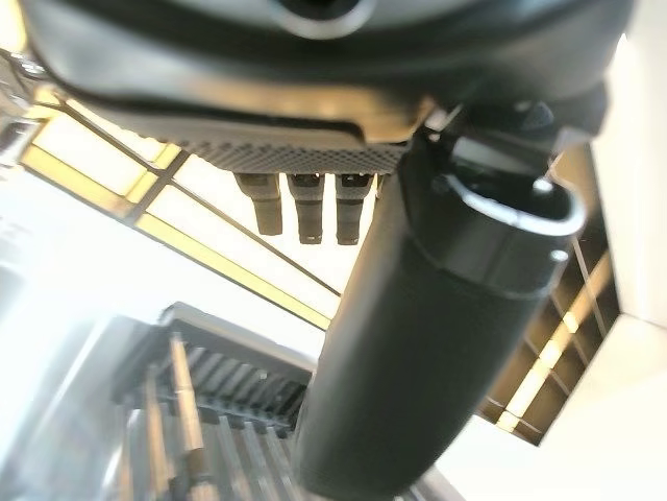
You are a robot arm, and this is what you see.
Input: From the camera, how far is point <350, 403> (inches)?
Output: That's 2.9 inches.
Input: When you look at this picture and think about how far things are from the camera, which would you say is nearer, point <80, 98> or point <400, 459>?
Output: Point <80, 98>, I think.
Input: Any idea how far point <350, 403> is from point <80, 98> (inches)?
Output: Around 3.0 inches.
